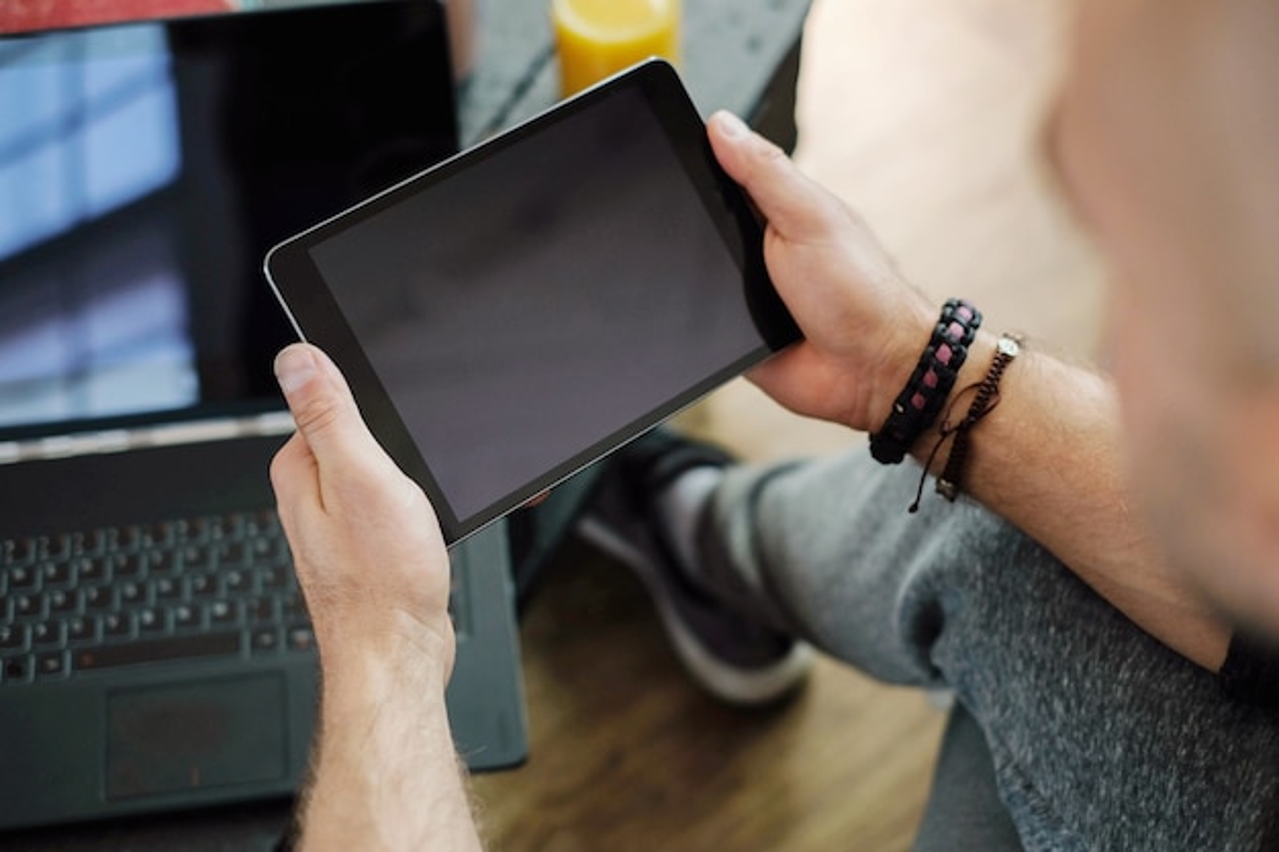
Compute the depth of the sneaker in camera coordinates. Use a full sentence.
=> The depth at the sneaker is 1.280 m.
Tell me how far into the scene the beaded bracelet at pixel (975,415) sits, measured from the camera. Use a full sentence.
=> Judging by eye, the beaded bracelet at pixel (975,415) is 0.926 m from the camera.
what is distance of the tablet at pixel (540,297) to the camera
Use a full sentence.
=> The camera sees the tablet at pixel (540,297) at a depth of 0.901 m.
